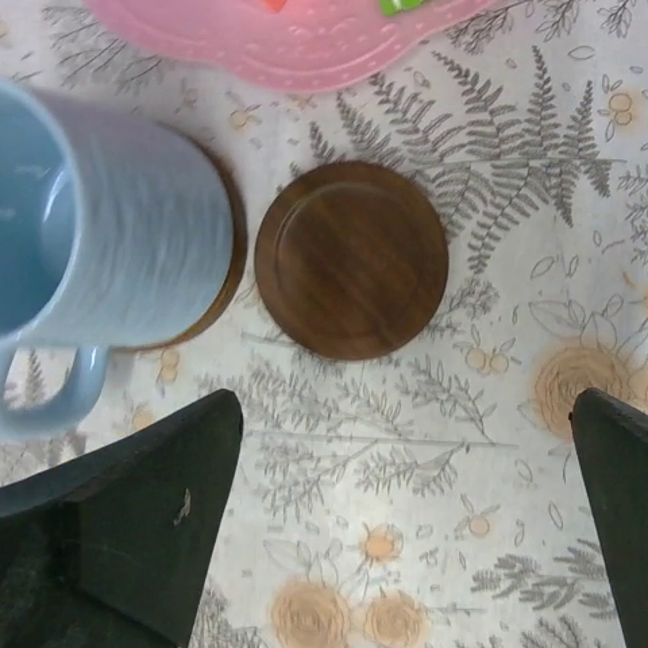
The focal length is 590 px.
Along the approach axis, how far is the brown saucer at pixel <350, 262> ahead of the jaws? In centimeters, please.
11.1 centimeters forward.
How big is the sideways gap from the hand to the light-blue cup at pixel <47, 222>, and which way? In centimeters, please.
16.7 centimeters left, more or less.
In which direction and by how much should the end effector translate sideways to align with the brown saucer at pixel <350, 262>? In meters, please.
Looks like 0.026 meters left.
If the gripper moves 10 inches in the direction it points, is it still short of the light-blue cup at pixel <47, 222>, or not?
no
